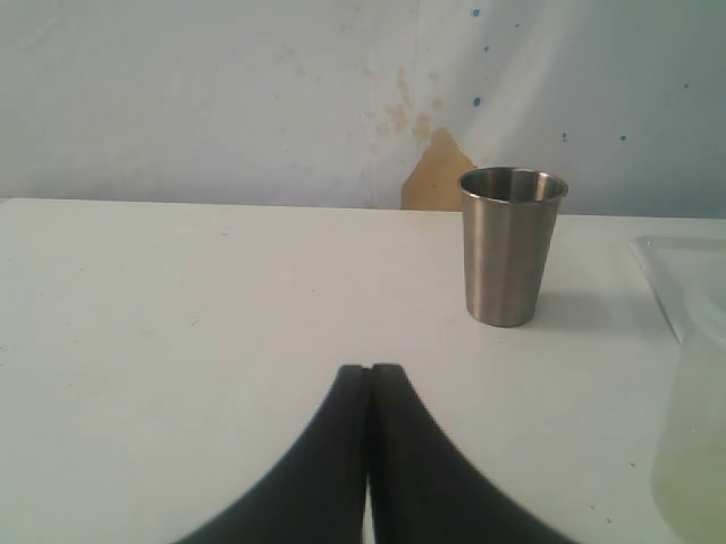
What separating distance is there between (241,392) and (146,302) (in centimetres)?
16.5

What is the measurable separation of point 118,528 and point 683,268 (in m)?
0.542

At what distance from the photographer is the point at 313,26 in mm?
667

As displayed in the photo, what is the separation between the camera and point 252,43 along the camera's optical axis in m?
0.680

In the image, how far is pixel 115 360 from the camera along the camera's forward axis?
0.437 m

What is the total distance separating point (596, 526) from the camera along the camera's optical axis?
30.7cm

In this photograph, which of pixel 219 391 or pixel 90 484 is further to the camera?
pixel 219 391

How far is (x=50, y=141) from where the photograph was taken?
756mm

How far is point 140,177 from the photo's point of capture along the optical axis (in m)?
0.769

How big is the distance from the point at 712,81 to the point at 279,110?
51.6 cm

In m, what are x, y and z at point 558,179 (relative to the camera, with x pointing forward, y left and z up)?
(0.463, -0.163, 0.056)

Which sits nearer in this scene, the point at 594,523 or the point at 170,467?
the point at 594,523

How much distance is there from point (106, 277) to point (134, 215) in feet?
0.525

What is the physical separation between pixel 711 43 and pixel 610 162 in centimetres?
16.5

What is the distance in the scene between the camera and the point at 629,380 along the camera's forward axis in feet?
1.367

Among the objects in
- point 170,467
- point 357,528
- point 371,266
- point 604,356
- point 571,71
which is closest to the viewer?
point 357,528

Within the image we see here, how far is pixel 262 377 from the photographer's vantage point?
41.7 cm

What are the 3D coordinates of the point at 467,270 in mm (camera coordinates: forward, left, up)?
(479, -92, -20)

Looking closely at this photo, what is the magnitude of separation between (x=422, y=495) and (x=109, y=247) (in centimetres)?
61.6

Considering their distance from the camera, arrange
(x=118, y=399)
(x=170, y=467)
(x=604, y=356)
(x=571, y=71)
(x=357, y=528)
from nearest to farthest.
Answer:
(x=357, y=528)
(x=170, y=467)
(x=118, y=399)
(x=604, y=356)
(x=571, y=71)

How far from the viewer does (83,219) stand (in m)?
0.687

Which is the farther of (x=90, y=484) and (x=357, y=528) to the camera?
(x=90, y=484)

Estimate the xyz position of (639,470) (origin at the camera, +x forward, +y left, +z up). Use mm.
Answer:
(341, -168, -135)
